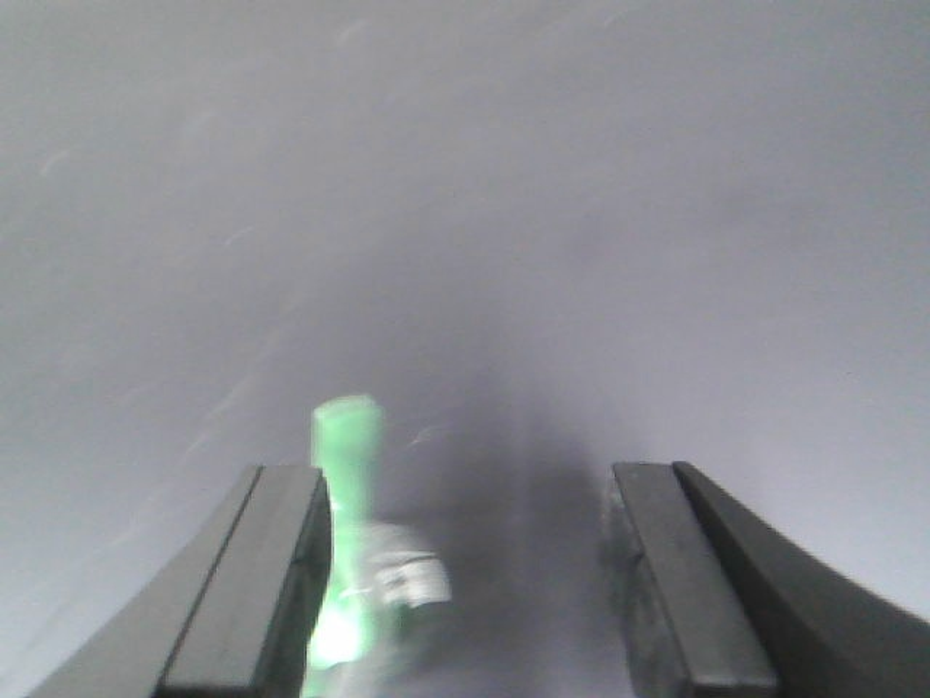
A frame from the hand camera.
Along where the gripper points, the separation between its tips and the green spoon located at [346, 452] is 9 centimeters.
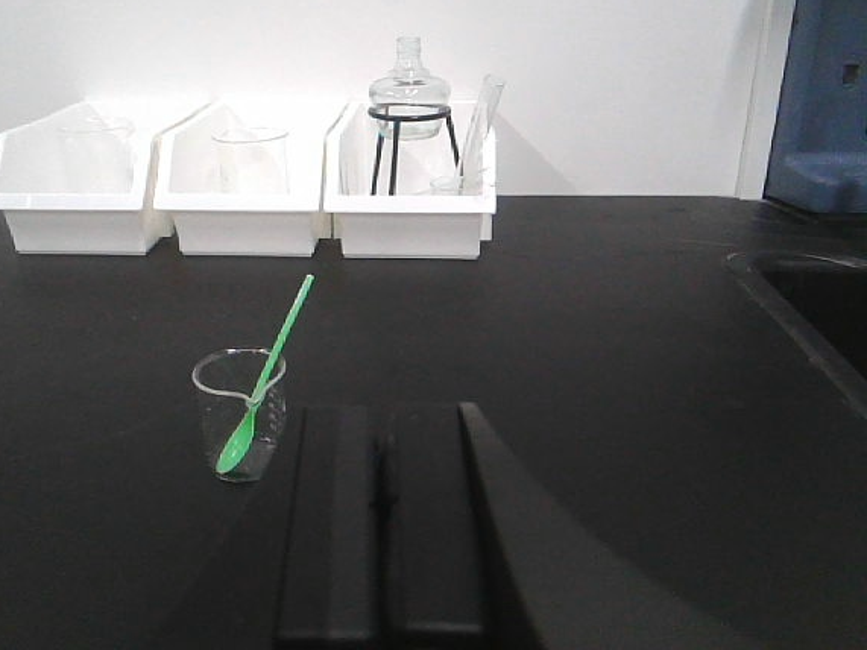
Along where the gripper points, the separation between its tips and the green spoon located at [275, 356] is 26 centimeters.
